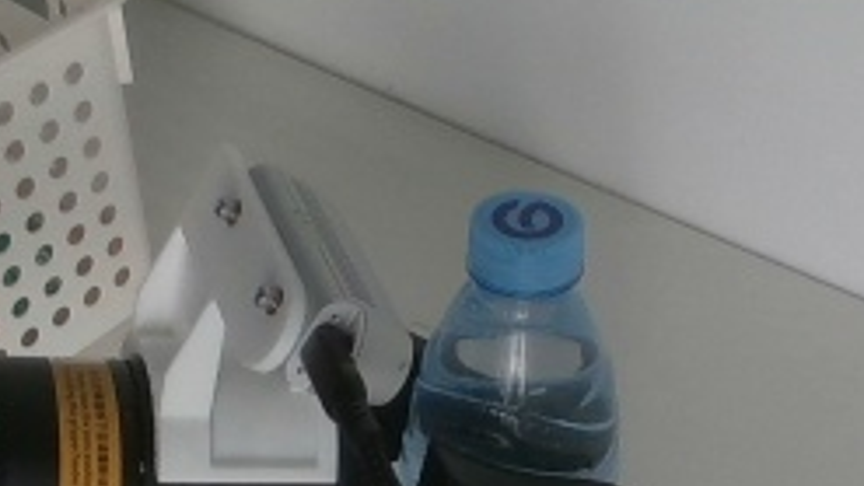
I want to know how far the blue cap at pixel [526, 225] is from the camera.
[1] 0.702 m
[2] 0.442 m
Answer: 2
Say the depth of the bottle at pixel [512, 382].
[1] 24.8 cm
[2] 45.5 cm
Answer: 2
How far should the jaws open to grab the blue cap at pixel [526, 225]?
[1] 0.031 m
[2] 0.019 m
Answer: 1
